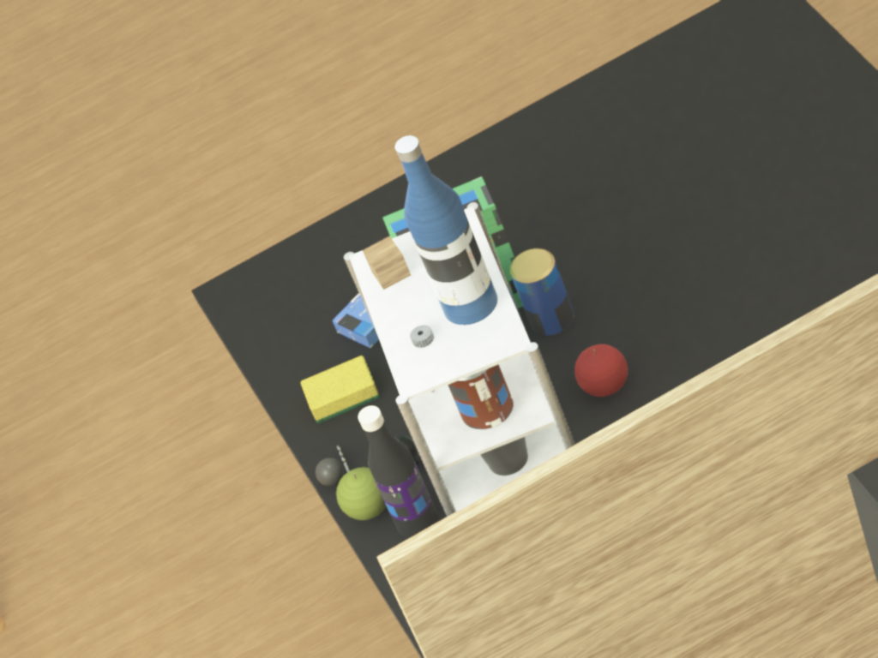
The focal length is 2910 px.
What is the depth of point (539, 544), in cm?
360.9
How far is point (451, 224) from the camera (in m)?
3.732
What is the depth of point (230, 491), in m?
5.079
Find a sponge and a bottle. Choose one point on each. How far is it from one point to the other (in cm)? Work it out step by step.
Sponge: at (339, 389), depth ≈ 422.1 cm
Bottle: at (397, 476), depth ≈ 394.0 cm
Difference across the image ≈ 14.2 cm
Depth difference = 422.1 - 394.0 = 28.1 cm
Straight-line distance = √(difference across the image² + depth difference²) = √(14.2² + 28.1²) = 31.5 cm
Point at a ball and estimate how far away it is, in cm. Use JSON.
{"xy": [329, 471], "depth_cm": 411.4}
